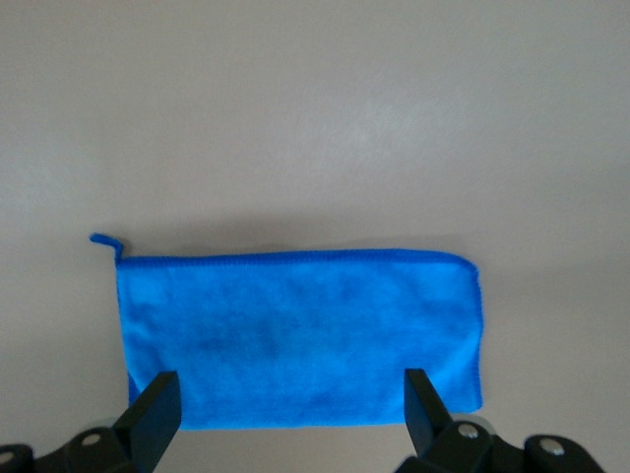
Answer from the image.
Work out how far the towel at (294, 336) is from the camera's viewpoint. 30.5 centimetres
How far away does the spot at pixel (336, 426) sit from the point where this was shot? 31.5 centimetres
From the camera, how far is the spot at pixel (141, 365)? 30.5 centimetres
Looking at this photo, what's the depth of the spot at pixel (137, 67)? 28.4 centimetres
